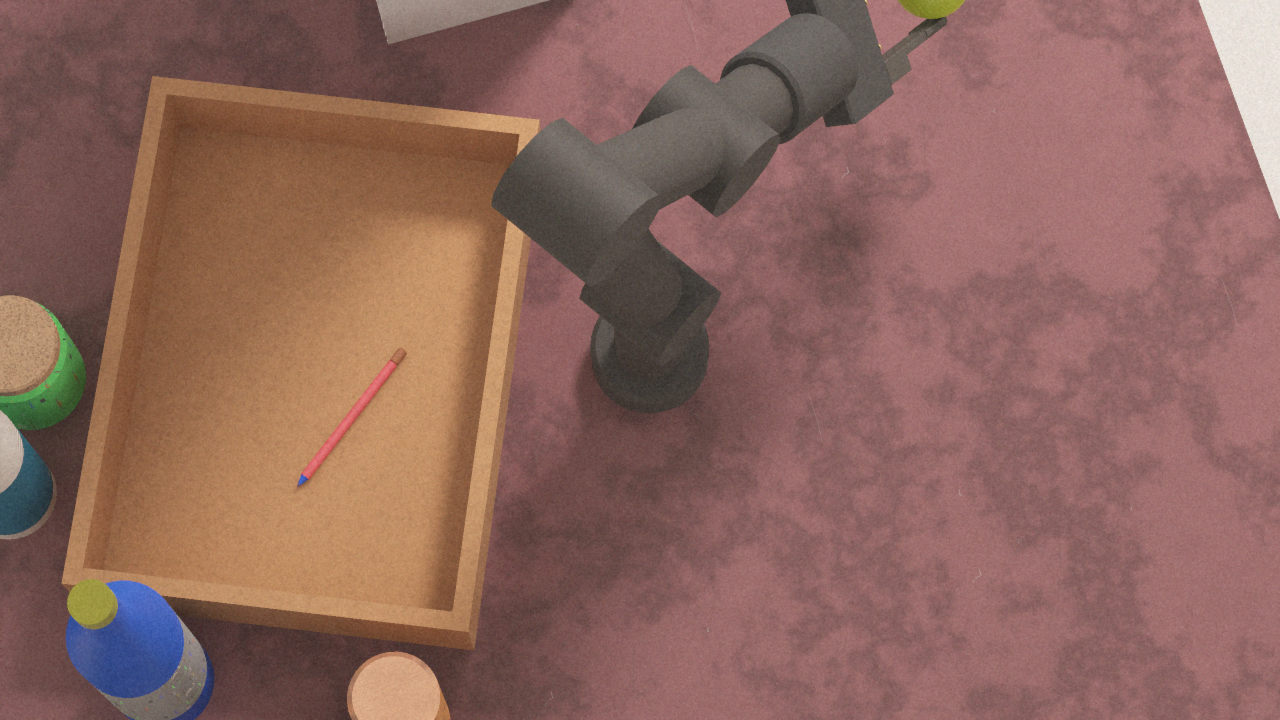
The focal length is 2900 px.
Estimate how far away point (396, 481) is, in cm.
221.0
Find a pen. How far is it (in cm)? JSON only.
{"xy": [352, 415], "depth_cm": 221.7}
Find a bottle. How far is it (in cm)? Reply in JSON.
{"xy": [137, 651], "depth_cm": 195.8}
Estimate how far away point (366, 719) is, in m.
2.040
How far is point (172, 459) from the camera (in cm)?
221.5
